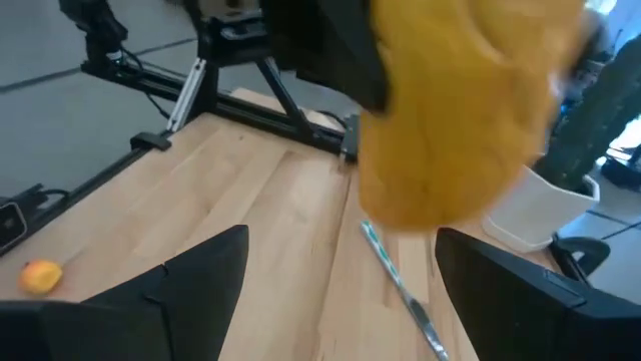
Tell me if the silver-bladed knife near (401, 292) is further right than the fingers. yes
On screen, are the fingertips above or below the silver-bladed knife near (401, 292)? above
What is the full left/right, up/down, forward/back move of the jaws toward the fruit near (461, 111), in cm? 2.7 to the right; 4.3 up; 1.0 back
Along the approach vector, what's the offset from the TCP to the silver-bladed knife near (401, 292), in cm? 24.9
